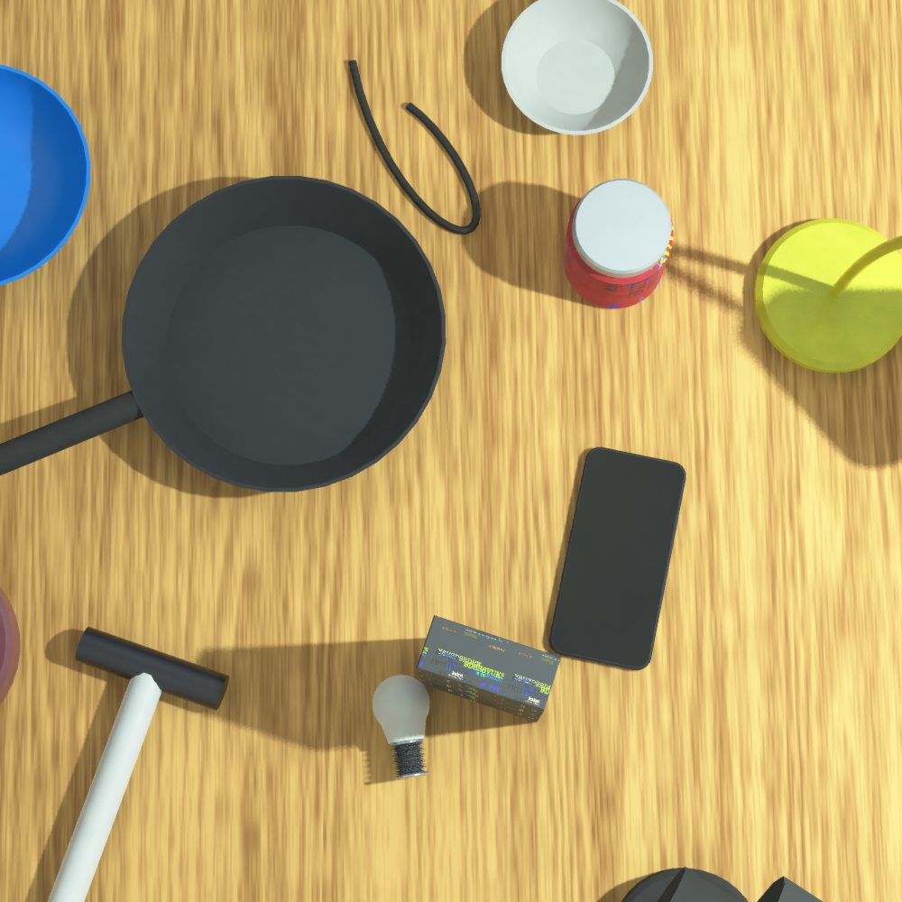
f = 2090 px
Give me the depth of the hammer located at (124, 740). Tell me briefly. The depth of the hammer located at (124, 740) is 1.51 metres.
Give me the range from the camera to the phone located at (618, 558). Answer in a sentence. The phone located at (618, 558) lies at roughly 1.55 metres from the camera.
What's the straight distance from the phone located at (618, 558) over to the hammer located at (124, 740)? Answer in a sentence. The distance separating the phone located at (618, 558) and the hammer located at (124, 740) is roughly 0.38 metres.
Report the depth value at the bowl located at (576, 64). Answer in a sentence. From the lens, the bowl located at (576, 64) is about 1.62 metres away.
